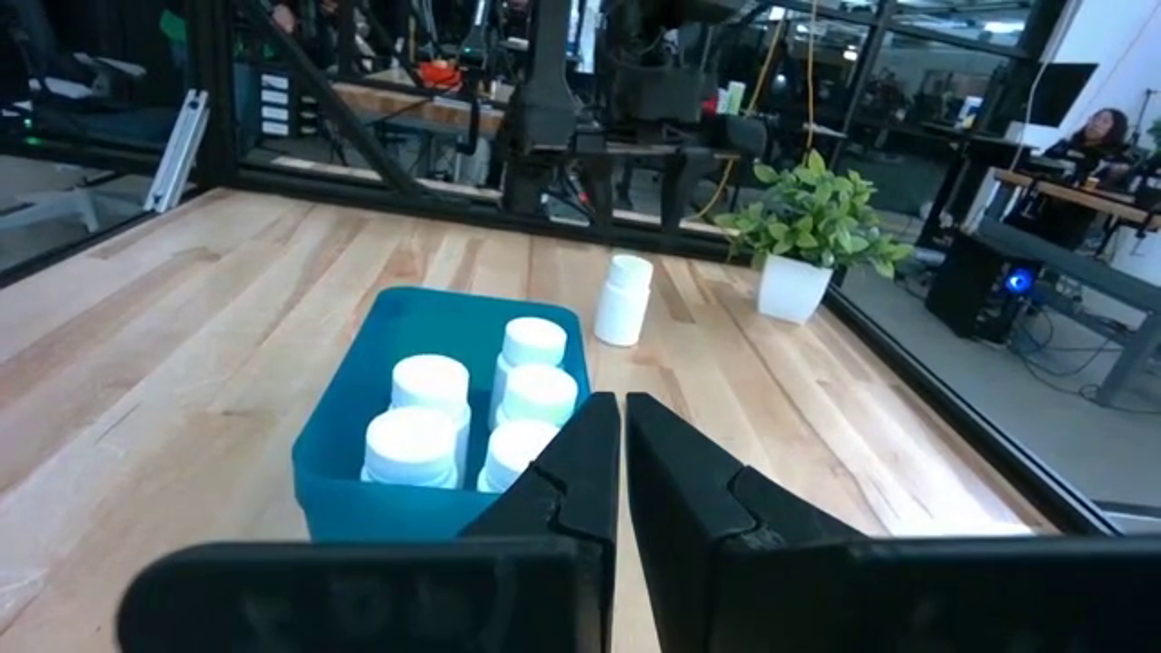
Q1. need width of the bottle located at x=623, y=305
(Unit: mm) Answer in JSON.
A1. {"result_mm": 38}

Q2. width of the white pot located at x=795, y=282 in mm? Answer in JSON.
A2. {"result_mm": 60}

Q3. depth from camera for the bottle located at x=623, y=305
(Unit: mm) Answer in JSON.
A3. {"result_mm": 486}

